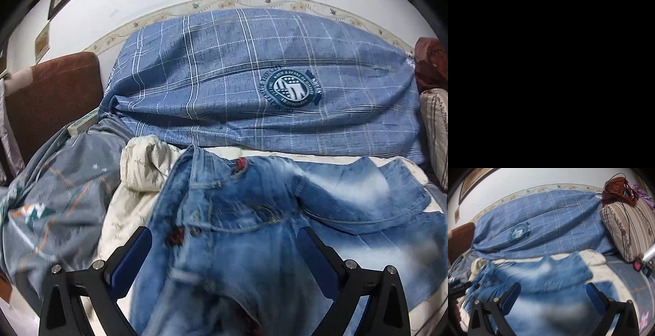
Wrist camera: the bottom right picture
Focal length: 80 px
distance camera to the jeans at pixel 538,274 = 0.285 m.
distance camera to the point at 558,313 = 0.164 m.
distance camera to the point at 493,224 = 0.420 m.
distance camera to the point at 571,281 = 0.232 m.
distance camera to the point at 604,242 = 0.402 m.
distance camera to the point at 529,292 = 0.227 m.
